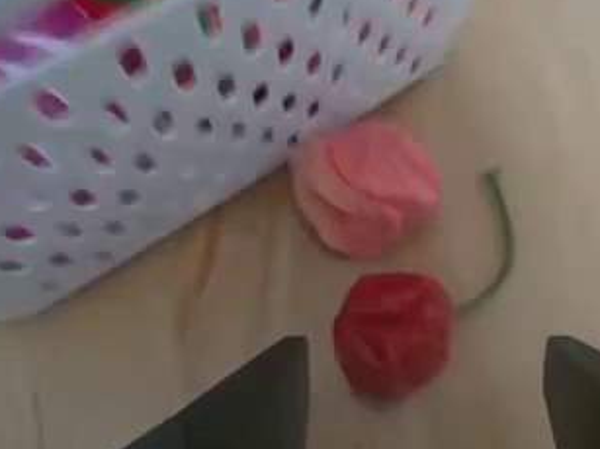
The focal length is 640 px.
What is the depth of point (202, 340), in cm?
13.2
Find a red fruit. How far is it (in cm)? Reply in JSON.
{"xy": [395, 315], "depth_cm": 12.1}
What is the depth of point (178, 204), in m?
0.131
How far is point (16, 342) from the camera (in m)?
0.130
